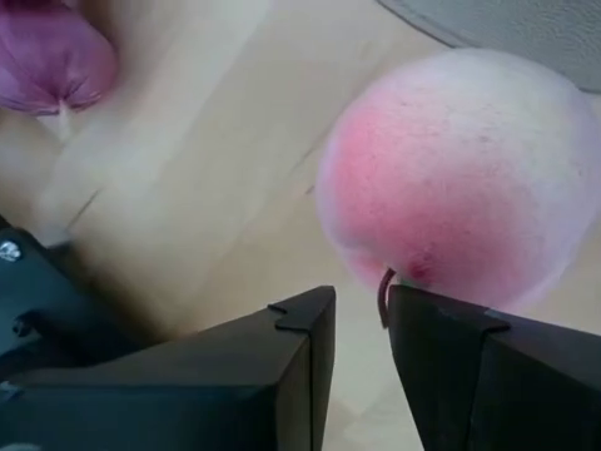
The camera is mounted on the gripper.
How far away from the viewer does pixel <430, 355> sit? -> ~0.078 m
How far away from the viewer does pixel <262, 139> sit? -> ~0.169 m
How far away from the viewer does pixel <83, 104> sit? -> ~0.166 m
How far away from the viewer does pixel <264, 164> sit? -> ~0.171 m
How far away from the viewer does pixel <68, 315> sit? -> ~0.188 m
